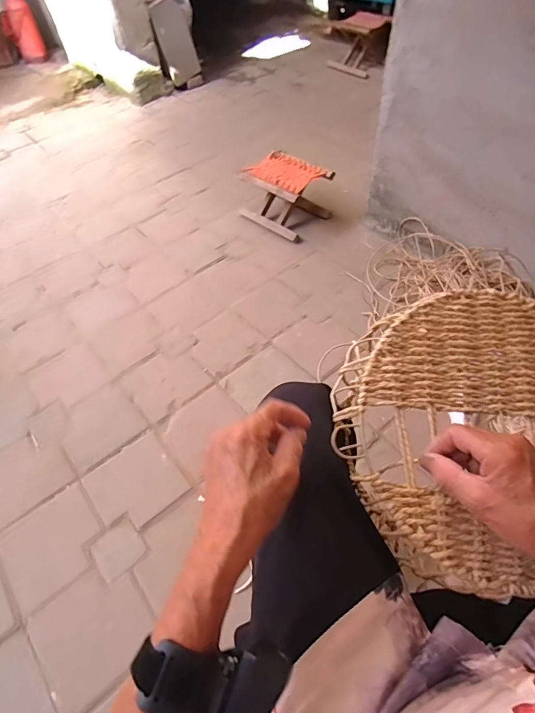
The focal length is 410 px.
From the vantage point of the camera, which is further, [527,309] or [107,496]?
[107,496]

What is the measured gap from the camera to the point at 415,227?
4.603 feet

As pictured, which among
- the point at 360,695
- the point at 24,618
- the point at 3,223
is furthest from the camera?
the point at 3,223

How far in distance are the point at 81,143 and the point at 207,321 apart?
156.2 centimetres

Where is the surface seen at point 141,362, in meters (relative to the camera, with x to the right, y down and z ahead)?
(-0.367, 0.019, 1.182)

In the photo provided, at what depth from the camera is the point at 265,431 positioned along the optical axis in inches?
12.46

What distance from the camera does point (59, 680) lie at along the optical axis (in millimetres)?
717

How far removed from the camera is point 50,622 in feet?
2.538

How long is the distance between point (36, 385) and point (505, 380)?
1146 millimetres

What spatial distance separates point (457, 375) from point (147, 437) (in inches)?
31.61

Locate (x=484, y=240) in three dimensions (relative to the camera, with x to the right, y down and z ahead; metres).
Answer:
(0.675, -0.359, 1.258)

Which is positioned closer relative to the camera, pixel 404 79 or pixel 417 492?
pixel 417 492

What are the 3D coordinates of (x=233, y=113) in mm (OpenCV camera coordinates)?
(-189, -1358, 2260)

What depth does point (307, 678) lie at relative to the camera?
311 millimetres

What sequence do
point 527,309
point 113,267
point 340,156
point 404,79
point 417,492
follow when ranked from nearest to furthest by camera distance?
point 417,492 → point 527,309 → point 404,79 → point 113,267 → point 340,156

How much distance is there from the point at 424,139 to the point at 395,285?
43.2 cm

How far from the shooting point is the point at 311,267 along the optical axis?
55.86 inches

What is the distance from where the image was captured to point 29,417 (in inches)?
42.35

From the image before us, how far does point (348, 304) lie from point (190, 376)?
0.555 m

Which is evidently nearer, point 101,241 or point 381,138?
point 381,138

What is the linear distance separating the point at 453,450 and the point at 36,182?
219.0 cm

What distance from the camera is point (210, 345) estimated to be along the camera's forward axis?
1202mm

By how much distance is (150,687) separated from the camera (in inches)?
9.48
